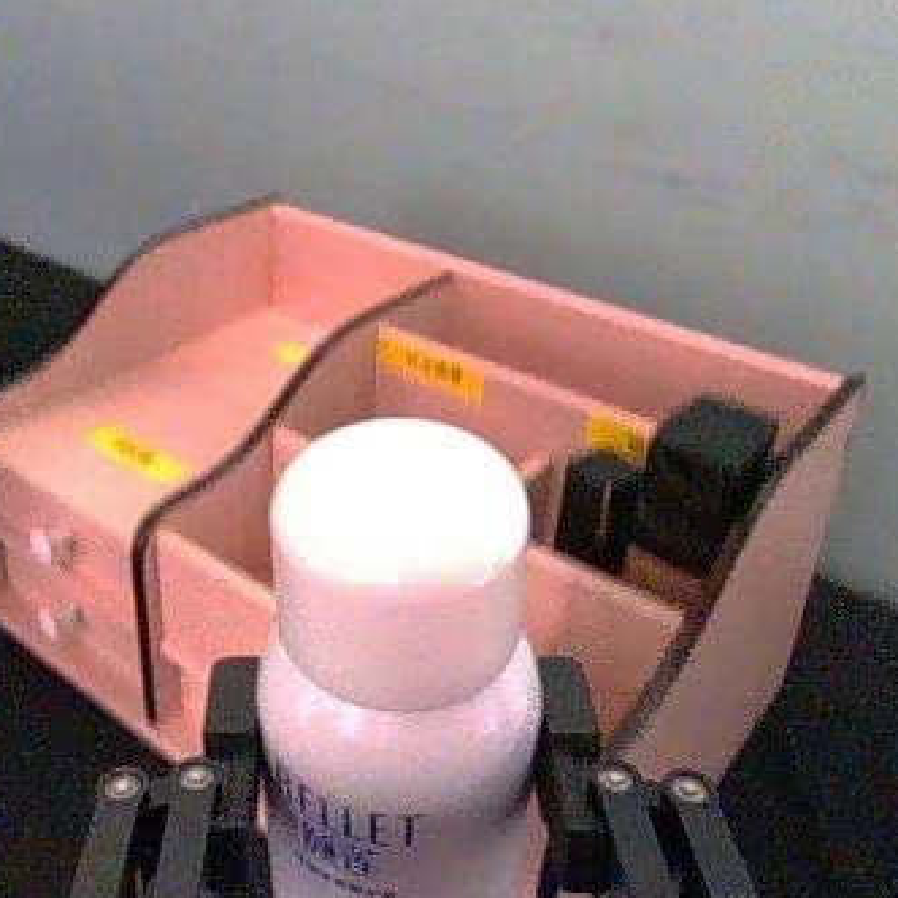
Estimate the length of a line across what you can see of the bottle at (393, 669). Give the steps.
Real size ≈ 3.7 cm
Edges: (261, 677), (534, 661)
Apparent size = √((534 - 261)² + (677 - 661)²) = 273 px
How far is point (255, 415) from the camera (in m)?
0.439
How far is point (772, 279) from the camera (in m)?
0.464
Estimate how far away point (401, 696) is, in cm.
13.2
